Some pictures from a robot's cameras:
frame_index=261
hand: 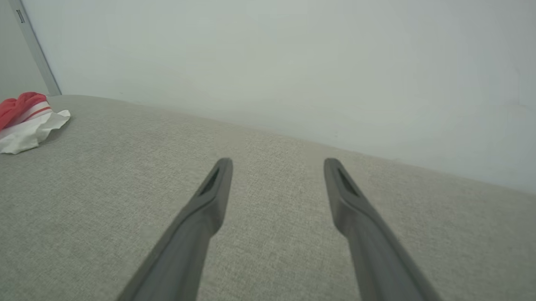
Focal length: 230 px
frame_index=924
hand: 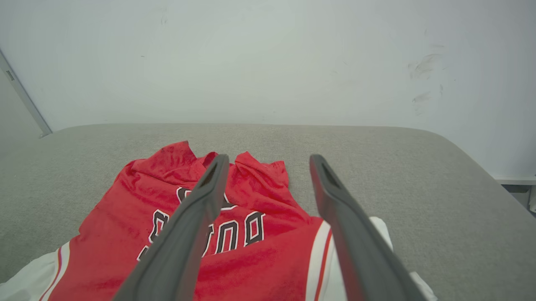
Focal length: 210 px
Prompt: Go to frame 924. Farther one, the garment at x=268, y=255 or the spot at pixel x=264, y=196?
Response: The spot at pixel x=264, y=196

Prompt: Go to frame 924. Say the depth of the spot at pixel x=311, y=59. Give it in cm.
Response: About 59 cm

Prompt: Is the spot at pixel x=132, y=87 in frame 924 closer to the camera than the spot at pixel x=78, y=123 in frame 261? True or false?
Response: False

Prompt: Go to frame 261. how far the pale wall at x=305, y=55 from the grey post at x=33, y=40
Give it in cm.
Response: About 90 cm

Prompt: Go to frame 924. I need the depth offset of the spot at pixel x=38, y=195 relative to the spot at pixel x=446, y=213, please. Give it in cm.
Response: About 6 cm

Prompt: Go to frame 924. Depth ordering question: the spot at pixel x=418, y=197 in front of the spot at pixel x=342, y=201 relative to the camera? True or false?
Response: False

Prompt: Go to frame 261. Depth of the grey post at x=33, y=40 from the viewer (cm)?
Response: About 73 cm

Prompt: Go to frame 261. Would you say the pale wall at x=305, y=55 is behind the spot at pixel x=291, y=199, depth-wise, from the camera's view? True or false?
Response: True

